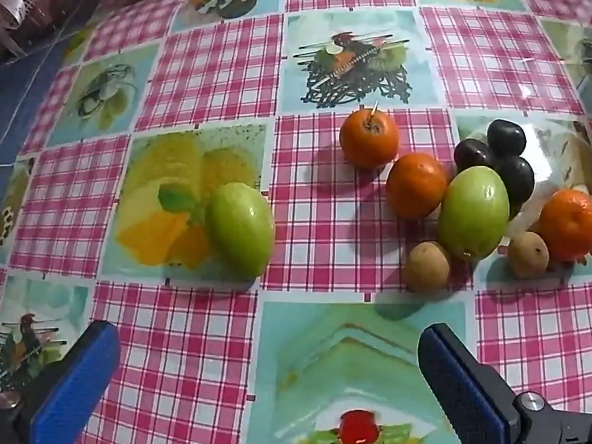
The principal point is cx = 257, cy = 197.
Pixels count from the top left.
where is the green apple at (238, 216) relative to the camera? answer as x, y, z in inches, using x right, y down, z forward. (-0.6, 0.0, 7.3)
